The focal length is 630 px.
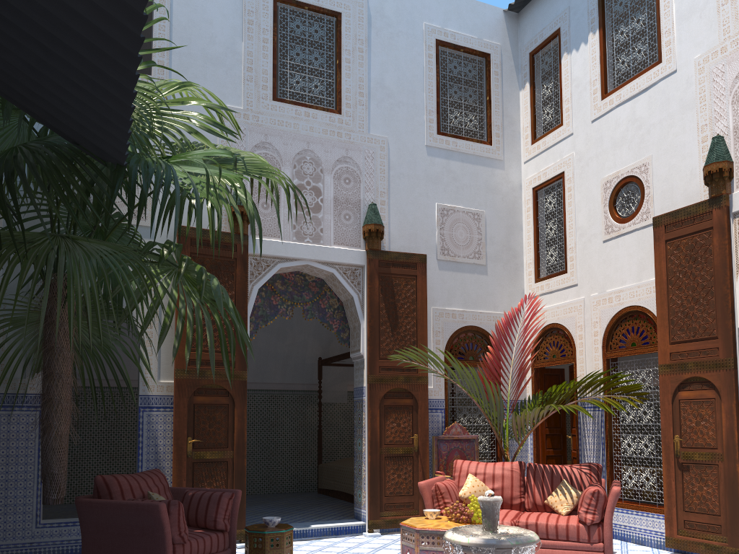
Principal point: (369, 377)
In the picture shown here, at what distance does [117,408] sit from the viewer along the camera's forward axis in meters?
7.37

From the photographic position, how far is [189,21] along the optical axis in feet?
17.2

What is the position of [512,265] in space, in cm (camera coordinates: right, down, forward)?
(144, -113, 639)

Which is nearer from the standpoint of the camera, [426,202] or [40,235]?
[40,235]

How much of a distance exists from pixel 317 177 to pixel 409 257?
3.56 ft

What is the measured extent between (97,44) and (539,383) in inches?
199

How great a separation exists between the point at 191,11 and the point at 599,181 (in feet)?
12.3

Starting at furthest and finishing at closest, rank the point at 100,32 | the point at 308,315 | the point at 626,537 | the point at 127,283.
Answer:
the point at 308,315 → the point at 626,537 → the point at 127,283 → the point at 100,32

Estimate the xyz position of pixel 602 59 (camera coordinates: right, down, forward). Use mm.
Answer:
(2034, -2774, 5524)

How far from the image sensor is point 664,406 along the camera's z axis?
469 cm

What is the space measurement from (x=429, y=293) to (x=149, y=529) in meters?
3.50

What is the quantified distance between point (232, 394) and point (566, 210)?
3480mm

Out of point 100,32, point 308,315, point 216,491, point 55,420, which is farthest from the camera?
point 308,315

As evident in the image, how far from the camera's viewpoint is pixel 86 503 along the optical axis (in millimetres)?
3526

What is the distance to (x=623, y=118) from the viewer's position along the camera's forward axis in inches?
208

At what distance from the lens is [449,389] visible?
8974mm

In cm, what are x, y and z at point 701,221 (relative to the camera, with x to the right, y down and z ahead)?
(236, -110, 448)

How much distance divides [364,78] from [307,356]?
362cm

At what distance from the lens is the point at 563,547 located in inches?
163

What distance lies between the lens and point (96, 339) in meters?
4.59

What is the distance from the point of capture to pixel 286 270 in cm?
560

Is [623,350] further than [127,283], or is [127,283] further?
[623,350]
